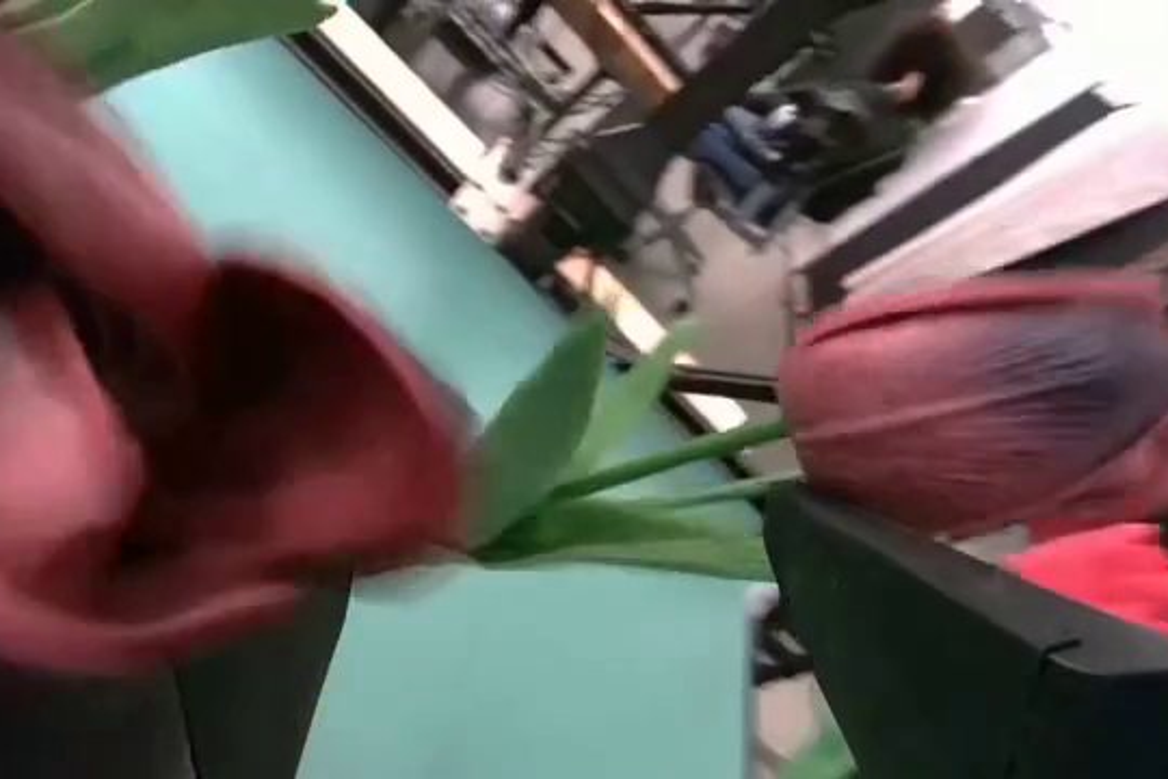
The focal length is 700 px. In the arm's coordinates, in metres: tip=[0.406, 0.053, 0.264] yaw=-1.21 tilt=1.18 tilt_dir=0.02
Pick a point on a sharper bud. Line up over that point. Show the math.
Sharper bud: at (989, 401)
Where the gripper would land: below the picture
Offset right in the picture ≈ 0.025 m
Offset up in the picture ≈ 0.001 m
Picture right, in the arm's axes = (cos(yaw), sin(yaw)) = (cos(-1.21), sin(-1.21)) = (0.353, -0.936)
Picture up, in the arm's axes = (-sin(yaw), cos(yaw)) = (0.936, 0.353)
Move = offset right * picture right + offset up * picture up = 0.025 * (0.353, -0.936) + 0.001 * (0.936, 0.353) = (0.010, -0.023) m
Goal = tip + move = (0.406, 0.053) + (0.010, -0.023) = (0.416, 0.030) m
Distance to move = sqrt(0.010^2 + (-0.023)^2) = 0.025 m
Lined up before moving (within 0.02 m)? 0.025 >= 0.02, so no
